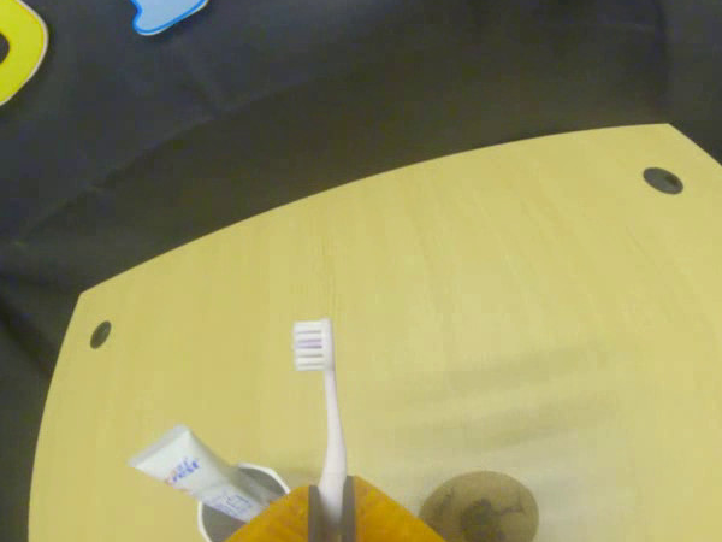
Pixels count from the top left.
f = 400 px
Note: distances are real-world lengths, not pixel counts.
Operator: Say how far the point at (x=290, y=317) is from the point at (x=570, y=252).
Robot: 311 mm
Operator: depth check: the point at (x=491, y=485) vs the point at (x=151, y=115), which is farther
Robot: the point at (x=151, y=115)
Operator: Taking 900 mm as the threshold, is the point at (x=325, y=294) beyond it from the camera?
Robot: no
Operator: closer one? the point at (x=530, y=352) / the point at (x=450, y=224)
Robot: the point at (x=530, y=352)
